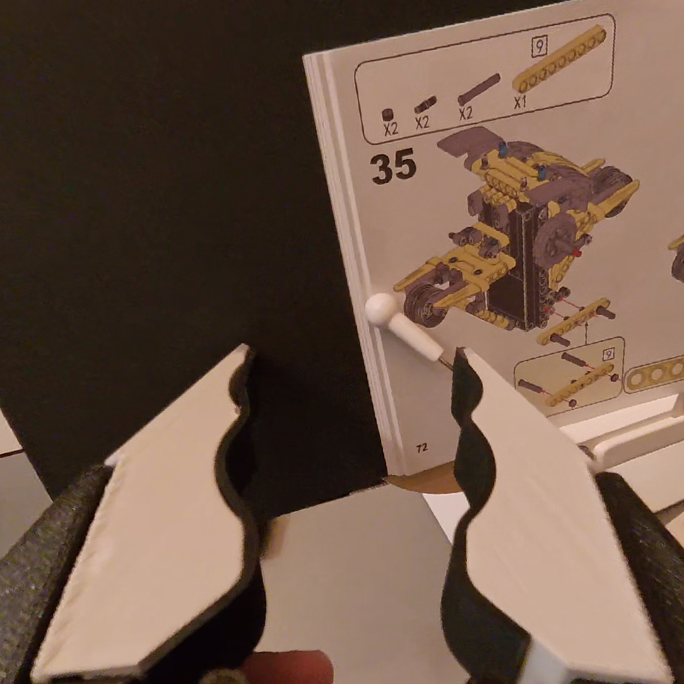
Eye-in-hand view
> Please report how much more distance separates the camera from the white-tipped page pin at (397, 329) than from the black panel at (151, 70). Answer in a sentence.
How much farther the white-tipped page pin at (397, 329) is than the black panel at (151, 70) from the camera: 2.5 cm.
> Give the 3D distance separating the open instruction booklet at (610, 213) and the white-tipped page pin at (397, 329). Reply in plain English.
Straight-line distance, the open instruction booklet at (610, 213) to the white-tipped page pin at (397, 329): 7.5 cm.
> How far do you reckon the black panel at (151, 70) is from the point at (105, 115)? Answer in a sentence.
Going straight from the black panel at (151, 70) to the point at (105, 115) covers 1.4 cm.
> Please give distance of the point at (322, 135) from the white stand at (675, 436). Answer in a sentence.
Measured point to point, the point at (322, 135) and the white stand at (675, 436) are 16.0 cm apart.
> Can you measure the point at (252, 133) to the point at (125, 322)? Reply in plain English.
Straight-line distance, the point at (252, 133) to the point at (125, 322): 5.8 cm.
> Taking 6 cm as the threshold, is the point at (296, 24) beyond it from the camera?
yes
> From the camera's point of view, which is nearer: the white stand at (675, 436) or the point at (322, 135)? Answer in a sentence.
The white stand at (675, 436) and the point at (322, 135) differ in depth, and the closer of them is the point at (322, 135).
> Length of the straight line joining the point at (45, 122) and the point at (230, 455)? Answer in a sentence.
Going straight from the point at (45, 122) to the point at (230, 455) covers 8.4 cm.
